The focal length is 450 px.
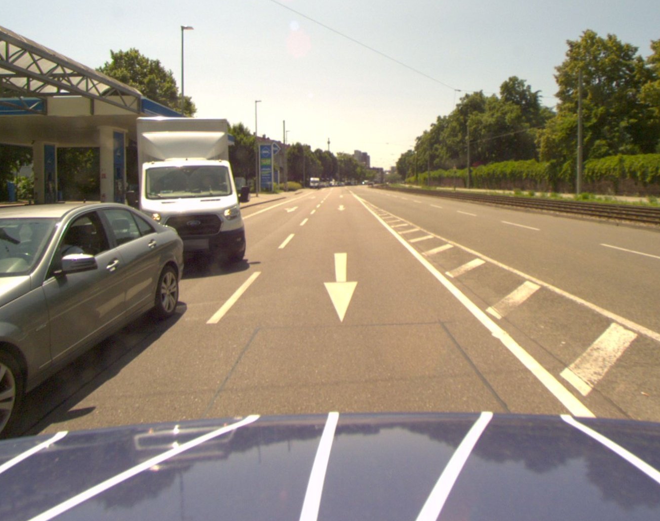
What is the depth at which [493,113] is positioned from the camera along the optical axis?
6548 centimetres

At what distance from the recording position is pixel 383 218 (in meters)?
19.0

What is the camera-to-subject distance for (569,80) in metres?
41.1

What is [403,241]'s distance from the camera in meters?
12.3

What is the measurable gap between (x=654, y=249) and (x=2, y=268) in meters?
12.1

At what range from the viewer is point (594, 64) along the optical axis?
39.0 metres

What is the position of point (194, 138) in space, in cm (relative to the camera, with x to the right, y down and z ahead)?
(-324, -292, 1056)

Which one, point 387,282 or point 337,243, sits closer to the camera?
point 387,282

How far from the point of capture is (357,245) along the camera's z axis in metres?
11.8

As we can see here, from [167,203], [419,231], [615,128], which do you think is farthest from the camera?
[615,128]

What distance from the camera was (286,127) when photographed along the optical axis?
67191 millimetres

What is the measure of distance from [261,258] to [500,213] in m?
14.8

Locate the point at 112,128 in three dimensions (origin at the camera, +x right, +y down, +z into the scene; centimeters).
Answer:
(-1195, -727, 2420)

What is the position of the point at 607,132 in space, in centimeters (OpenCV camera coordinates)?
(2376, -1095, 3726)

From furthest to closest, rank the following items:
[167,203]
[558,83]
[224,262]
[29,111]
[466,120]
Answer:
1. [466,120]
2. [558,83]
3. [29,111]
4. [224,262]
5. [167,203]

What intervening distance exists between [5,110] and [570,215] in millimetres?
26046

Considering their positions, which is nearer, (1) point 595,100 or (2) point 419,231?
(2) point 419,231

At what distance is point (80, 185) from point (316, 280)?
55.1m

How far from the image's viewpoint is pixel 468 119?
75.4 m

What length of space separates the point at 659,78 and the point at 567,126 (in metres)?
8.33

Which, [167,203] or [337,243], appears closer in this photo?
[167,203]

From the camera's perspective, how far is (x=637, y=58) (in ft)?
128

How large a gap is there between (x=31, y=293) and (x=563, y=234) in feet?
43.5
